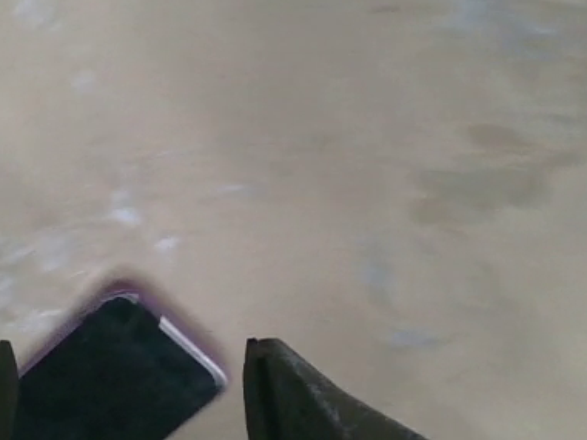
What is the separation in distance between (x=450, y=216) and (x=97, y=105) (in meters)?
0.157

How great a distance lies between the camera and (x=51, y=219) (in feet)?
0.877

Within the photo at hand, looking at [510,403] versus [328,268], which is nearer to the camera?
[328,268]

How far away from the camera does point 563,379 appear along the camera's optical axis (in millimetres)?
340

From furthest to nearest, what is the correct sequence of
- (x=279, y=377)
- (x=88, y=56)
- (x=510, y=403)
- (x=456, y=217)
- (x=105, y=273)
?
(x=510, y=403) → (x=456, y=217) → (x=105, y=273) → (x=88, y=56) → (x=279, y=377)

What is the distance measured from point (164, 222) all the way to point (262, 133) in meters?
0.055

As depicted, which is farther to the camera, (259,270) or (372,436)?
(259,270)

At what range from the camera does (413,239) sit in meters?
0.302

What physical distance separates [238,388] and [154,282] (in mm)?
67

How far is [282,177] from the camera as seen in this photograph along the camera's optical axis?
0.923 ft

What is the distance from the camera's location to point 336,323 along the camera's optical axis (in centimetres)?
30.8

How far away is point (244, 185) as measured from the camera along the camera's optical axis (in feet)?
0.917

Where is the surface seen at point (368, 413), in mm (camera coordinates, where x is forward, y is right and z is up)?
(101, 11, -29)

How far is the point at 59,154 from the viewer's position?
0.260 m

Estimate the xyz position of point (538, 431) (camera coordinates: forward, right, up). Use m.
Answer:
(0.348, 0.117, -0.104)

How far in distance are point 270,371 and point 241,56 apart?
0.167 m

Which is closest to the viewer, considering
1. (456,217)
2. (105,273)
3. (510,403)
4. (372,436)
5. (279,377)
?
(372,436)

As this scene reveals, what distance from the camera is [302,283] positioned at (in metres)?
0.299

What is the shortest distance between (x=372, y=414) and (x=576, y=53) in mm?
233

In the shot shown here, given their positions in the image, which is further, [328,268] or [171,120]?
[328,268]

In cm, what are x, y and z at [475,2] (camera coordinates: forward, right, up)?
(27.4, 6.8, 8.4)

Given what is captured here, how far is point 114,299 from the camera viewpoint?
0.274 m

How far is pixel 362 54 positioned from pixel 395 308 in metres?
0.114
